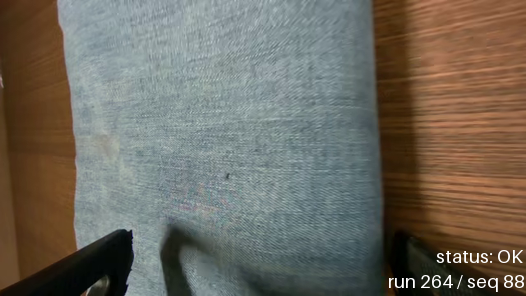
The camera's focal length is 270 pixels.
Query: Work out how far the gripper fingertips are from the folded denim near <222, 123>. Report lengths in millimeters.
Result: It measures 45 mm.
